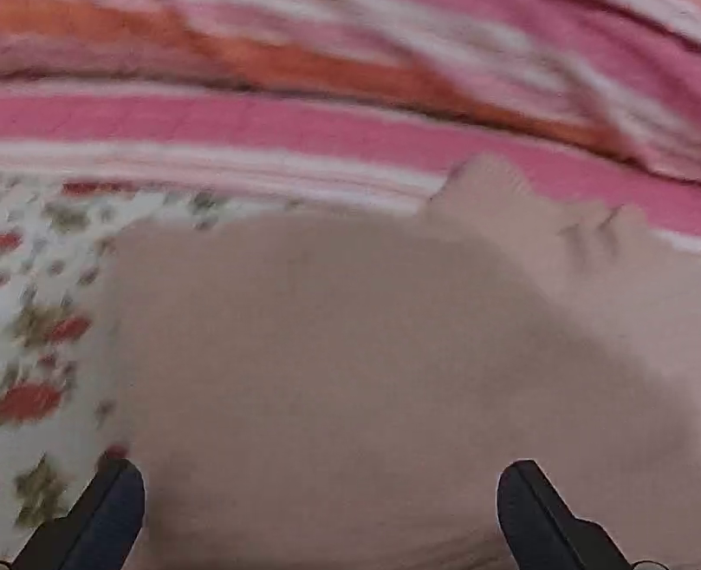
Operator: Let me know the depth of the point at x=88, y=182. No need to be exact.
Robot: 11 in
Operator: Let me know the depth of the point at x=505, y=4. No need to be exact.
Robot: 12 in
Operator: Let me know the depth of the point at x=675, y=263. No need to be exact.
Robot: 11 in
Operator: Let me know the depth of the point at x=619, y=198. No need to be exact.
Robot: 13 in
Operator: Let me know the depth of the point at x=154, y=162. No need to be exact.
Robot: 11 in
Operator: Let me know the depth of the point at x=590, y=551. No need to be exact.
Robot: 3 in
